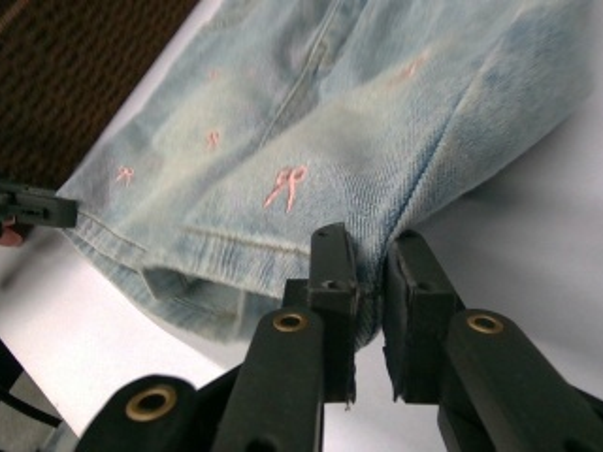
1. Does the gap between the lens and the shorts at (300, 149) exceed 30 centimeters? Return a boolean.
False
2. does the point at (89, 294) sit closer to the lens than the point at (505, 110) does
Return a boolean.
False
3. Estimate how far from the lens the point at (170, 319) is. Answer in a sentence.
The depth is 23.0 centimeters.
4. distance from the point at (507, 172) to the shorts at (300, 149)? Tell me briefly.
Just about 9.1 centimeters.
